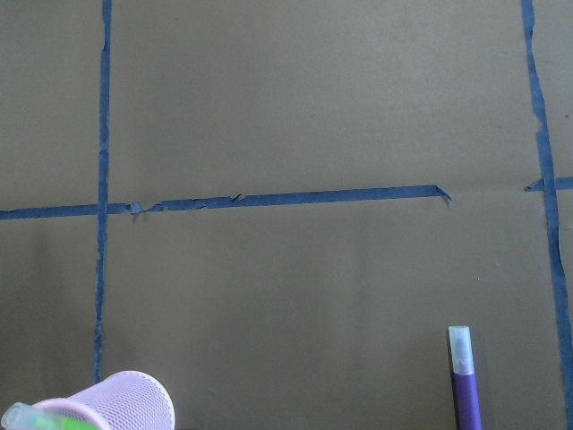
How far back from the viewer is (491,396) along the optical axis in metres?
0.33

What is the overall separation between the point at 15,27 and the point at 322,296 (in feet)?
1.39

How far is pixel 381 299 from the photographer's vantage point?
0.35 meters

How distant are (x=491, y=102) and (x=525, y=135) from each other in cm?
4.0

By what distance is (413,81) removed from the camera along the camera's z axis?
371 millimetres

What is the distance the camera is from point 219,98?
1.291 feet

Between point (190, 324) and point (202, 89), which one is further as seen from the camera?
point (202, 89)

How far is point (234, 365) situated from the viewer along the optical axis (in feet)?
1.18

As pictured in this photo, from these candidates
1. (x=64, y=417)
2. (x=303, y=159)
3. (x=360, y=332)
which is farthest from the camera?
(x=303, y=159)

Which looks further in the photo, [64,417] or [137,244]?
[137,244]

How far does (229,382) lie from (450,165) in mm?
268

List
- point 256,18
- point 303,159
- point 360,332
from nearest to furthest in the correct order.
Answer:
point 360,332, point 303,159, point 256,18

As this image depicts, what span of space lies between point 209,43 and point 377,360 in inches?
12.98

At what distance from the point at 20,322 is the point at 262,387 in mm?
239

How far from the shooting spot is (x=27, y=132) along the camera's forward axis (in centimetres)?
41.6

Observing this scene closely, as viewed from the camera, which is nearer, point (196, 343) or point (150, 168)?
point (196, 343)

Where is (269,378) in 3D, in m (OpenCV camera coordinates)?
(-0.016, 0.141, 0.354)

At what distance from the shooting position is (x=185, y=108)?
39.7cm

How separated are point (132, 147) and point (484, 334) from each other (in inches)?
13.96

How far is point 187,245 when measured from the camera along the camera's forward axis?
1.242ft

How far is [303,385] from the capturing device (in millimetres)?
350

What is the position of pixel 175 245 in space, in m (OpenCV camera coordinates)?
(-0.102, 0.030, 0.380)

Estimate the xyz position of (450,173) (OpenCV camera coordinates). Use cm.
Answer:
(14.1, -3.5, 35.7)
